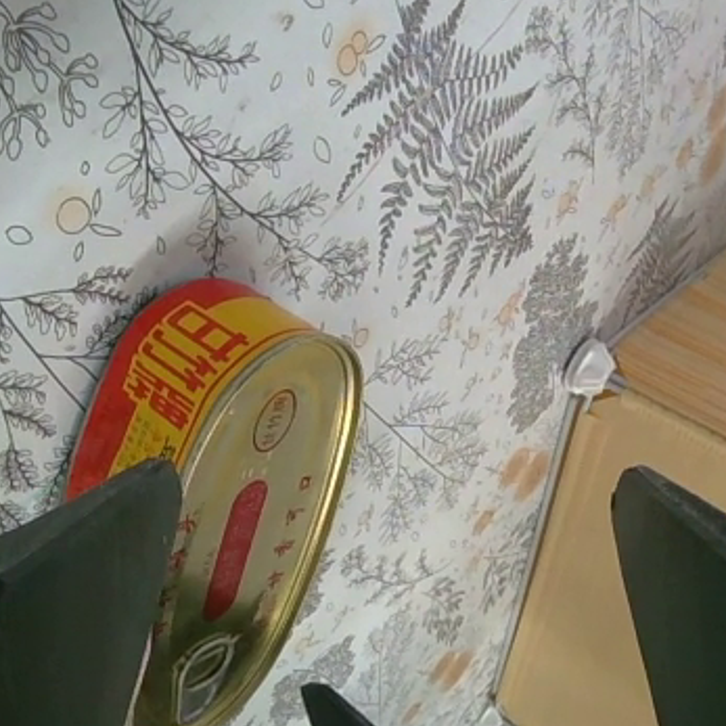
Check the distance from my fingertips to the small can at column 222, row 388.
I estimate 6.4 centimetres.
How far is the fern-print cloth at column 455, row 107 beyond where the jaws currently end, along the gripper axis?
About 17.4 centimetres, forward only.
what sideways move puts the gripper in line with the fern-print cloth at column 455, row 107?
Just about 2.1 centimetres to the right.
